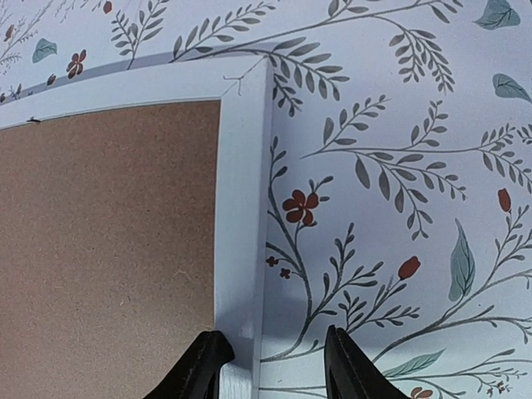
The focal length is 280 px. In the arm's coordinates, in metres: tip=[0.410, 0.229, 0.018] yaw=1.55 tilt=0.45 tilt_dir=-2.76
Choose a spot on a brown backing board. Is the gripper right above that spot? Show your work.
Brown backing board: pixel (108, 190)
Spot straight below the gripper: (277, 327)
Offset right in the picture ~ -0.069 m
Offset up in the picture ~ 0.057 m
Picture right, in the arm's axes = (cos(yaw), sin(yaw)) = (cos(1.55), sin(1.55)) = (0.021, 1.000)
Picture up, in the arm's axes = (-sin(yaw), cos(yaw)) = (-1.000, 0.021)
Move = offset right * picture right + offset up * picture up = -0.069 * (0.021, 1.000) + 0.057 * (-1.000, 0.021) = (-0.058, -0.068) m
Target = tip + move = (0.410, 0.229) + (-0.058, -0.068) = (0.352, 0.161) m
Length of the move = sqrt((-0.058)**2 + (-0.068)**2) = 0.089 m
Lined up (within 0.02 m)? 0.089 >= 0.02, so no
